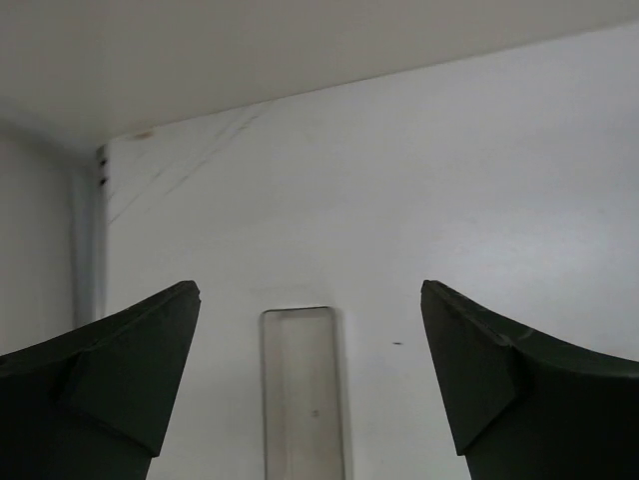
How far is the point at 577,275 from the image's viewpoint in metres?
0.400

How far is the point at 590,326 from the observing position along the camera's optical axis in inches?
15.30

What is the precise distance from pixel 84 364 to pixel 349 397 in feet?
1.252

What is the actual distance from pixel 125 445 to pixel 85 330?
3.0cm

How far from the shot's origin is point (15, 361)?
7.5 cm

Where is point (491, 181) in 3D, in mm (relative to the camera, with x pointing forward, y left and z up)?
(435, -189, 72)

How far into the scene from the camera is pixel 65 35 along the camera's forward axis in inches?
14.32

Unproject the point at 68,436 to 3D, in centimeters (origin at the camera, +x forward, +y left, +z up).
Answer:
(7.4, 4.9, -3.7)

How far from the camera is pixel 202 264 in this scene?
0.488 metres

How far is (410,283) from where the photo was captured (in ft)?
1.420

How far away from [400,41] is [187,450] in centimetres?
52.8

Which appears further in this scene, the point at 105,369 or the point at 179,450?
the point at 179,450

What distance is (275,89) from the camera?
1.615 ft

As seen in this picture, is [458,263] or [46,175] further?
[46,175]

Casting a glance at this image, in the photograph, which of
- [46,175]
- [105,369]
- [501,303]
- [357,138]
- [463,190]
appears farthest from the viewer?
[46,175]

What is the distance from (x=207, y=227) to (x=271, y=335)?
0.159 metres

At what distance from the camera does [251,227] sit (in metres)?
0.484
